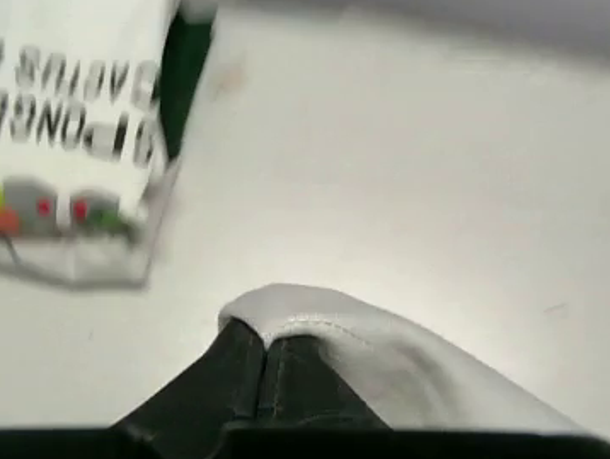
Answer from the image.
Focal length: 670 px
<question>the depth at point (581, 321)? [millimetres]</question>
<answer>414</answer>
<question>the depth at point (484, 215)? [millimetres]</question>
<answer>437</answer>
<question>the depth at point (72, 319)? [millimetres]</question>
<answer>410</answer>
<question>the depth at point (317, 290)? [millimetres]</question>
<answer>417</answer>
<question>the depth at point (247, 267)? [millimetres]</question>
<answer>423</answer>
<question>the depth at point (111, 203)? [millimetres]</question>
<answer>362</answer>
